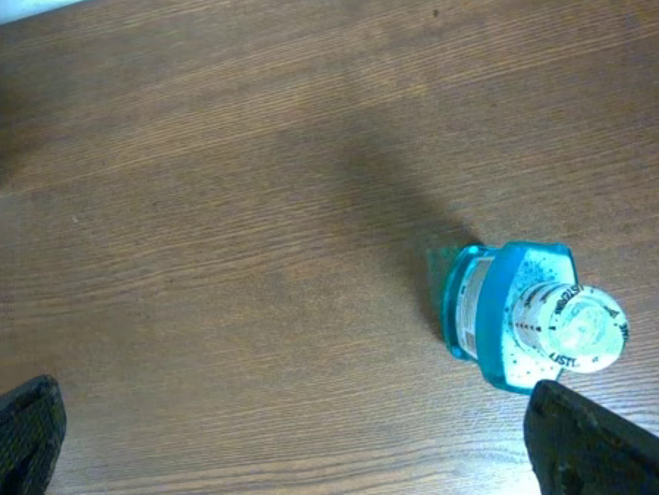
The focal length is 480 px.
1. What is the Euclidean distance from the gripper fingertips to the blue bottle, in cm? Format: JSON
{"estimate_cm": 12.6}
